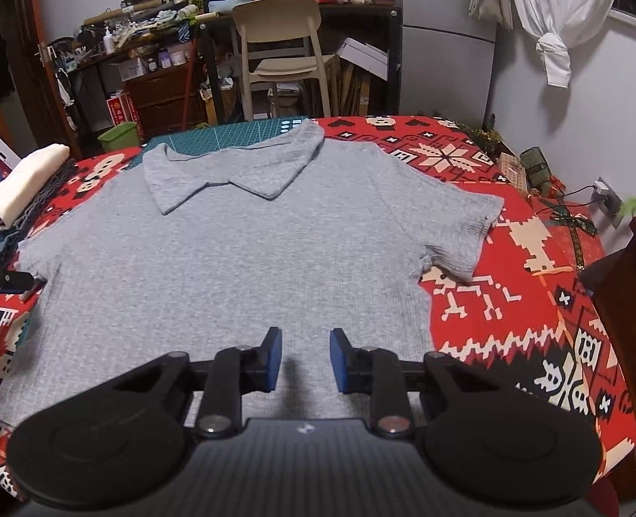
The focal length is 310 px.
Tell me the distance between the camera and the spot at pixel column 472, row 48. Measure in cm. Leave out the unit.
110.4

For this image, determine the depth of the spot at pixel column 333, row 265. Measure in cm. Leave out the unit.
24.3

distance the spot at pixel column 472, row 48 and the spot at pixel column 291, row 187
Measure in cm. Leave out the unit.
147.8

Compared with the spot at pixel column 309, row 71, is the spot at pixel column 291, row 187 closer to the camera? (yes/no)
yes

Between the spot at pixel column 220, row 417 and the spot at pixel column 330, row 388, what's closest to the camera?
spot at pixel column 220, row 417

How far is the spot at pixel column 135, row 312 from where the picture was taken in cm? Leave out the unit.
21.7

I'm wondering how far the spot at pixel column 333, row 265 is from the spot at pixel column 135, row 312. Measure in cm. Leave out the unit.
16.9

